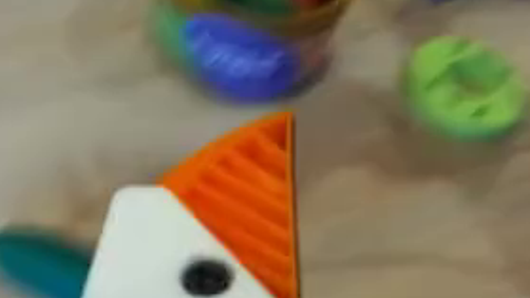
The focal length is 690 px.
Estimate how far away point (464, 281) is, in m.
0.429
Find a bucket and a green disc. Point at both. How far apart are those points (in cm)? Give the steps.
Bucket: pixel (255, 55), depth ≈ 42.3 cm
Green disc: pixel (462, 86), depth ≈ 52.8 cm
Difference in the image plane ≈ 15.3 cm
Depth difference = 52.8 - 42.3 = 10.5 cm
Total distance = √(difference in the image plane² + depth difference²) = √(15.3² + 10.5²) = 18.6 cm
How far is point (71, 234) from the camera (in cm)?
39.5
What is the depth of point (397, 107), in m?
0.503
